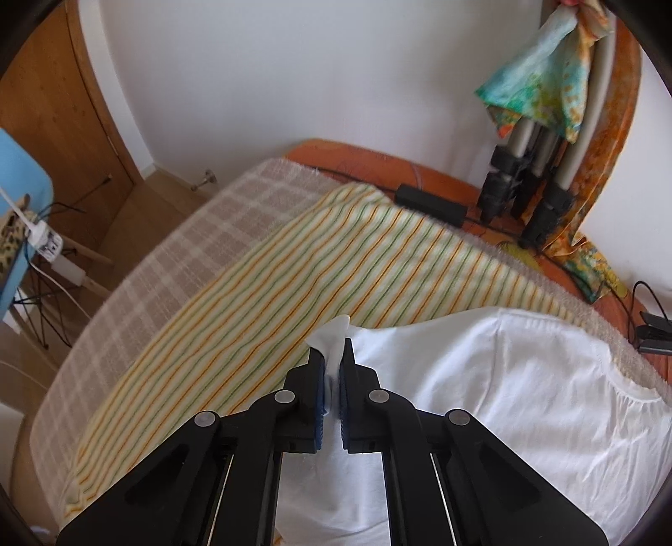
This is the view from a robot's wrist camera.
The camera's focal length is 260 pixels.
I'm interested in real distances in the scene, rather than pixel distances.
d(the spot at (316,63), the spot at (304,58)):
2 centimetres.
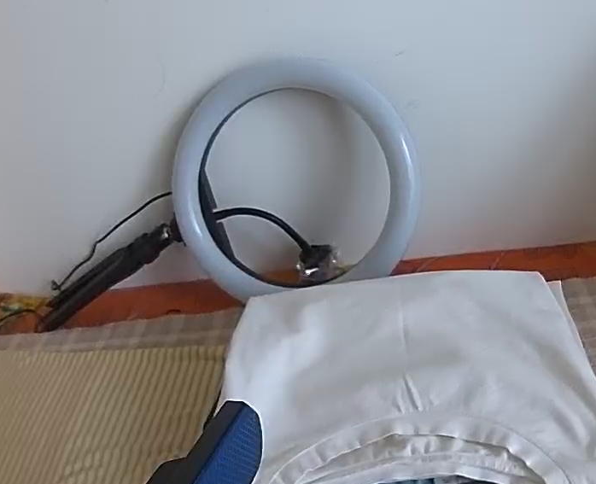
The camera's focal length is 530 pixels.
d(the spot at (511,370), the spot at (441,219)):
27 centimetres.
